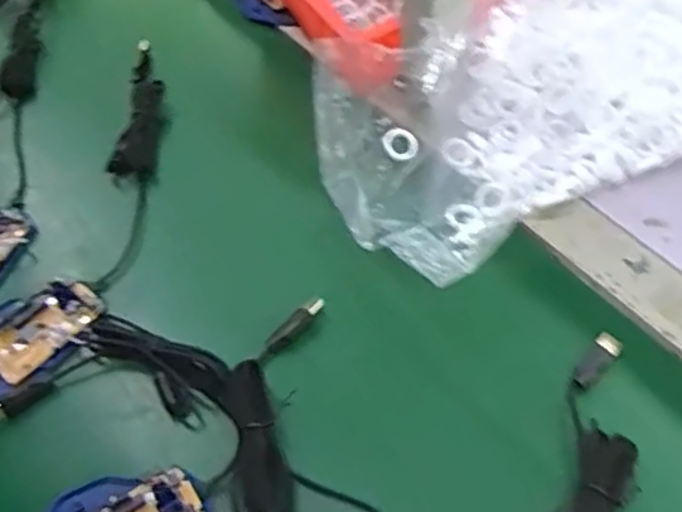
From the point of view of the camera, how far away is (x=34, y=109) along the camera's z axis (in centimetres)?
64.4

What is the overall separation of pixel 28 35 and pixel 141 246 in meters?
0.287

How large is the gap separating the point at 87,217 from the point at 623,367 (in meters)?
0.400

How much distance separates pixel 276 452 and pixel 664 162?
355mm

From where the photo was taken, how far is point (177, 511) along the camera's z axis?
411 mm

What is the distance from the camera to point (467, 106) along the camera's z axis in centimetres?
58.4

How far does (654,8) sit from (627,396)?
297mm

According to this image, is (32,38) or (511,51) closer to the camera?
(511,51)

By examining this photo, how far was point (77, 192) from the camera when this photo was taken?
578 mm

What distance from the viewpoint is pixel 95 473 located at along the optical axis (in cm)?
43.9

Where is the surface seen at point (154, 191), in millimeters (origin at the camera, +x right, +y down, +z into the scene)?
(-149, -52, 580)

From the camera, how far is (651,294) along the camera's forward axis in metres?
0.500

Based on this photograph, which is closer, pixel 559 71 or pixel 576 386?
pixel 576 386

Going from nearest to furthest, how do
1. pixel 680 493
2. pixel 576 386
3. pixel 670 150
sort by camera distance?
pixel 680 493, pixel 576 386, pixel 670 150

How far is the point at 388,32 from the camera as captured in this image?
0.565m

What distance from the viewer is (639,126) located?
21.52 inches

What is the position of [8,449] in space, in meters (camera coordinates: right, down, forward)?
(-0.208, 0.121, 0.454)

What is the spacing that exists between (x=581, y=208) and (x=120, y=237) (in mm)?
346

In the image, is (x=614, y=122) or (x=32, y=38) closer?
(x=614, y=122)

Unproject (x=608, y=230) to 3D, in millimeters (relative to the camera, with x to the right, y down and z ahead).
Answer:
(193, -19, 534)

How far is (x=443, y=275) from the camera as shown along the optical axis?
0.466 meters

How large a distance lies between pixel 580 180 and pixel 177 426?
331 millimetres

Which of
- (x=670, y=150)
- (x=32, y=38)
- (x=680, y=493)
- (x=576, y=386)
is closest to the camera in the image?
(x=680, y=493)
